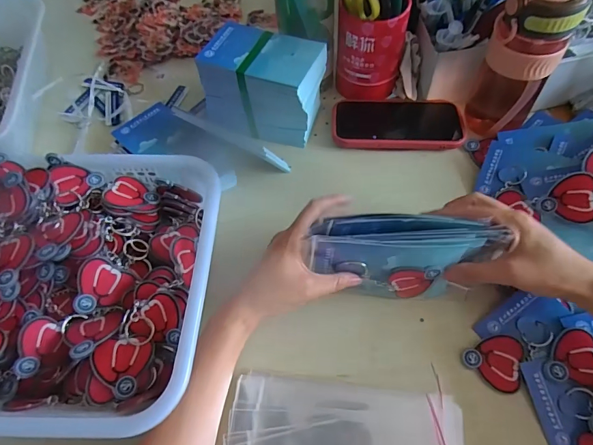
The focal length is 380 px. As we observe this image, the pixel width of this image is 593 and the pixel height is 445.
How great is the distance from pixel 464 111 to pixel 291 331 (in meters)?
0.38

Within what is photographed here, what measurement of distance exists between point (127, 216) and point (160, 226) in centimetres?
3.4

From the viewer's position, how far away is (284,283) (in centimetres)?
34.9

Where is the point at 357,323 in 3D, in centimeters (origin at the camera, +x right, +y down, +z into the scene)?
(6.2, 10.2, 38.5)

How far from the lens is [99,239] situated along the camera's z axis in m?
0.38

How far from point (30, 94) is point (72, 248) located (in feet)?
0.95

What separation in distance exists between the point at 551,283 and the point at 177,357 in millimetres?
317

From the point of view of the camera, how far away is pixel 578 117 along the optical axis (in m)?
0.49

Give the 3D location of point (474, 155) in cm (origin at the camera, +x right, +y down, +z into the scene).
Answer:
(22.8, -8.5, 49.0)

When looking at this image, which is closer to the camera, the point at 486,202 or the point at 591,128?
the point at 486,202

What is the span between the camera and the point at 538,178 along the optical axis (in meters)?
0.44

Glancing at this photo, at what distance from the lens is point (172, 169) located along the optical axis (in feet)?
1.39

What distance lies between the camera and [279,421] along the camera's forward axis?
0.35 meters

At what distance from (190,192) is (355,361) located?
0.25 metres

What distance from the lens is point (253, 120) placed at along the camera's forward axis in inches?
19.49

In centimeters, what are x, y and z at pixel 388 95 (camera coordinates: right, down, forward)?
(13.4, -18.3, 55.4)

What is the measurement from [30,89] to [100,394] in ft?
1.39

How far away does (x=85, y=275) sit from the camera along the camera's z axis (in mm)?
359

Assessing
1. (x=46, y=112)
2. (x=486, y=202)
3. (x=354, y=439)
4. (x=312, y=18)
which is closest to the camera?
(x=354, y=439)

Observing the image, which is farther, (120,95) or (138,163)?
(120,95)

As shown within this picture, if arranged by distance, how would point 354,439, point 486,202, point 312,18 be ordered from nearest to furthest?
point 354,439, point 486,202, point 312,18

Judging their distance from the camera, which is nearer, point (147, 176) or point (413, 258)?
point (413, 258)

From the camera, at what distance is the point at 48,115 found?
56.4 cm
